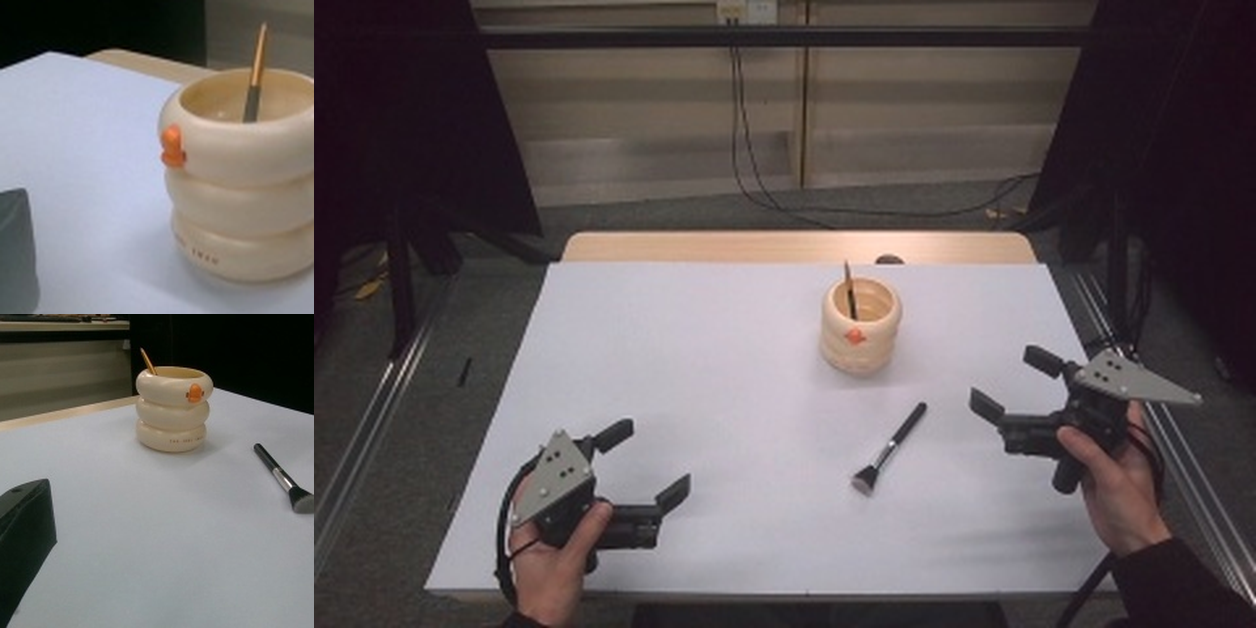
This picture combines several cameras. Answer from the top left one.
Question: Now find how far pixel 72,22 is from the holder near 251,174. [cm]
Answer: 130.0 centimetres

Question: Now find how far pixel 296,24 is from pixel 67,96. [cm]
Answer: 122.3 centimetres

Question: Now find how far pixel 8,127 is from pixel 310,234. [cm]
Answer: 34.4 centimetres

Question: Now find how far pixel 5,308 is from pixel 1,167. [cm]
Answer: 38.8 centimetres

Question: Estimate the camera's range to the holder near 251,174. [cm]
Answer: 25.1 centimetres

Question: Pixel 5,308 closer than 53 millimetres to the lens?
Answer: no

